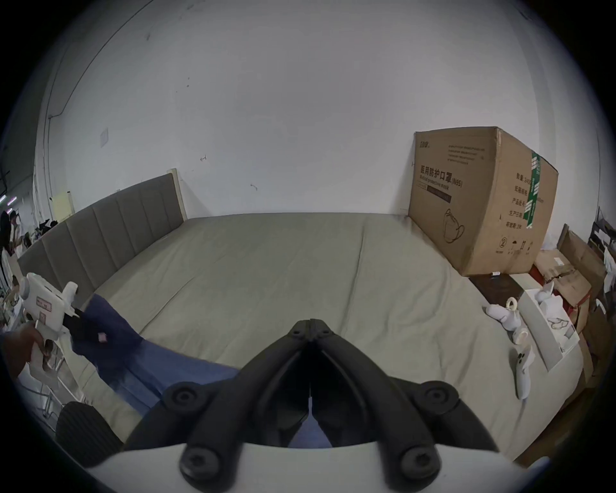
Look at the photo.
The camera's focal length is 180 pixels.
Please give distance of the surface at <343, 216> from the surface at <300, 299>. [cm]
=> ~62.9 centimeters
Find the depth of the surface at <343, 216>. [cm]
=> ~96.0 centimeters
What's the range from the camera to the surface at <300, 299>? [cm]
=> ~44.7 centimeters
